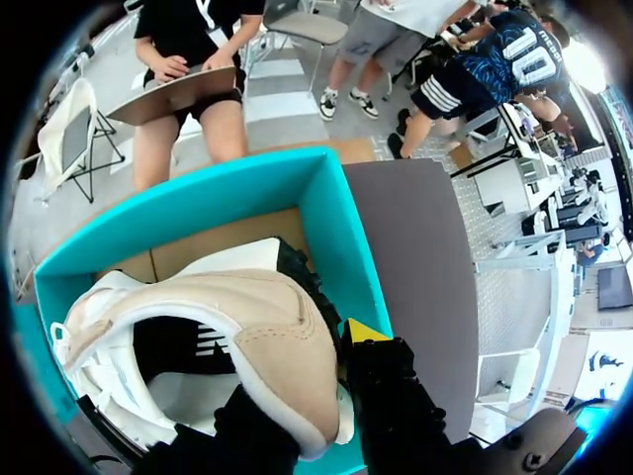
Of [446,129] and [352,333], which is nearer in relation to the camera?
[352,333]

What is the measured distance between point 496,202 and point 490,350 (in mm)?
1526

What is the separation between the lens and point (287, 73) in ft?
3.73

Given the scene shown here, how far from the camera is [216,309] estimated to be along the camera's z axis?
0.06 metres

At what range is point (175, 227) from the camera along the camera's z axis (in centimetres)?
16.7

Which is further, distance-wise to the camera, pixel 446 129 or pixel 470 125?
pixel 446 129

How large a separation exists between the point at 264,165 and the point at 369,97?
4.896 ft

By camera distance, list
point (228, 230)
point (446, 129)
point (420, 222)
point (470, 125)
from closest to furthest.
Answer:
point (228, 230) → point (420, 222) → point (470, 125) → point (446, 129)

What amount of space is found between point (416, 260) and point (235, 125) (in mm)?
539

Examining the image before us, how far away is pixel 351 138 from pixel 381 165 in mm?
1046

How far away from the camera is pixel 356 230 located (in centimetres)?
13.5

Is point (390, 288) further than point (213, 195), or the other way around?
point (390, 288)

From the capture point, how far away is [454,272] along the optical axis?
348mm

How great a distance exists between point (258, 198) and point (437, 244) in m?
0.30

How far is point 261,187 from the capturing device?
0.16 m

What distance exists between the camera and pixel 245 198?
0.17m

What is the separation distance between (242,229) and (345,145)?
1.13 m

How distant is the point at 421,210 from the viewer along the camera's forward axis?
1.105 ft

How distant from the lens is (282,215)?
253mm

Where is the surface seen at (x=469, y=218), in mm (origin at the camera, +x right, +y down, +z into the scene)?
(1178, -215, 1487)

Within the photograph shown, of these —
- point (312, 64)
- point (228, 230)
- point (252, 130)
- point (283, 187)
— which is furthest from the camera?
point (312, 64)

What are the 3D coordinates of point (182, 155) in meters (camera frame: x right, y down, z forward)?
(-0.853, -0.503, 0.894)

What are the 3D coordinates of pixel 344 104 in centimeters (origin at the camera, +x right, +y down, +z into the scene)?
(9.6, -98.2, 123.5)
